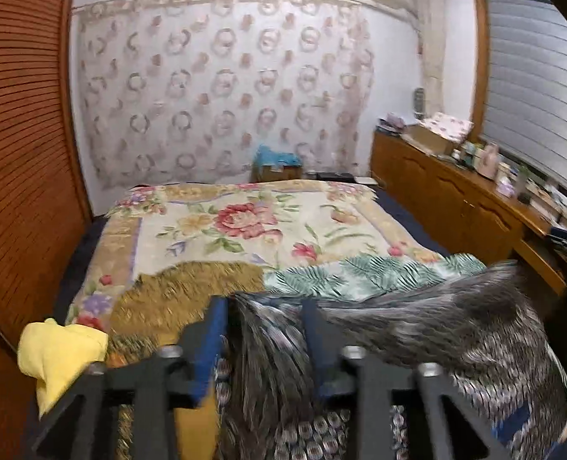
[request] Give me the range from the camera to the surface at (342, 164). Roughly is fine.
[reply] approximately 2.1 m
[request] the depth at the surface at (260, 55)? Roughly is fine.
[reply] approximately 1.5 m
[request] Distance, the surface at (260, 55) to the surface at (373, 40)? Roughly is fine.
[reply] approximately 0.9 m
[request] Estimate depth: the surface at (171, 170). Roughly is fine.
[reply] approximately 1.7 m
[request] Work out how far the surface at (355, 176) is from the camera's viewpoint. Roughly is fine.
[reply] approximately 2.2 m
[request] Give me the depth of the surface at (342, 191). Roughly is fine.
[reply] approximately 1.4 m
